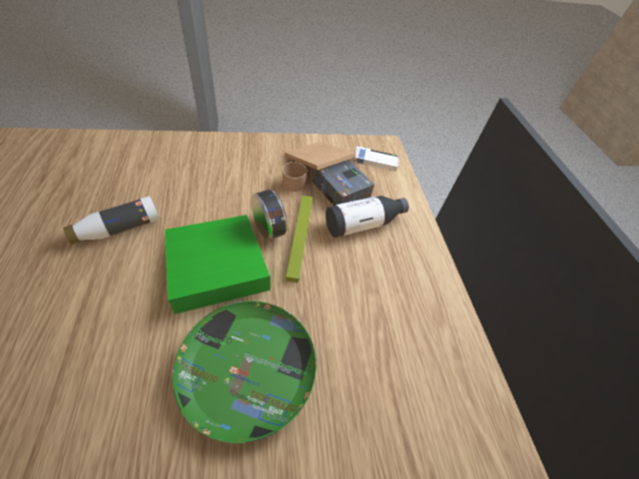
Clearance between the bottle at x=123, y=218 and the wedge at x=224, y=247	2.0 cm
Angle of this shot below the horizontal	50°
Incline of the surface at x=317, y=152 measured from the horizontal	23°
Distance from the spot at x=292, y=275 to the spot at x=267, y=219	10.1 cm
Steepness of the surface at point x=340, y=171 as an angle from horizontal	0°
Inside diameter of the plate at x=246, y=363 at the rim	18.5 cm
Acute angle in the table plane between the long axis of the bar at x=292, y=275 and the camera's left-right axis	84°
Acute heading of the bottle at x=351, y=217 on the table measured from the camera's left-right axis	22°
